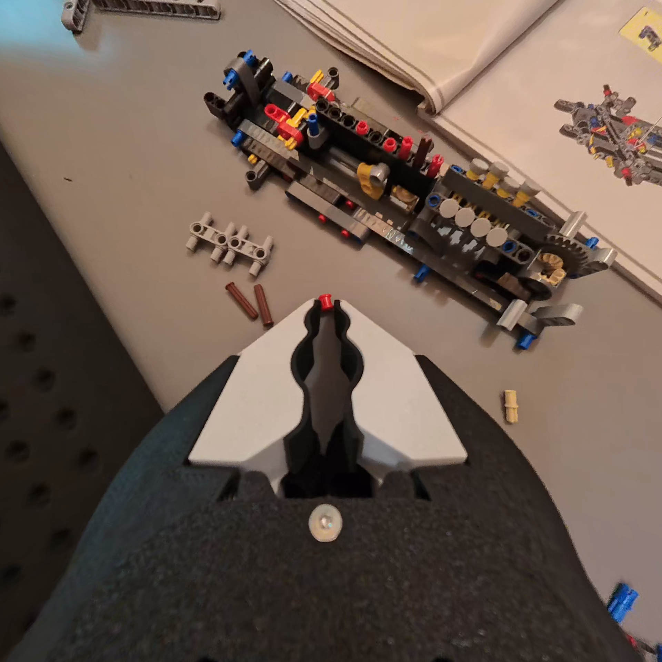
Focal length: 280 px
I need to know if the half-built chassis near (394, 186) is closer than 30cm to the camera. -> Yes.
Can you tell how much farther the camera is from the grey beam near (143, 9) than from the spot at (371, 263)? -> Approximately 3.1cm.
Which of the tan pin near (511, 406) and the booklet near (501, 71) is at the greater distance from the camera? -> The booklet, it's more distant.
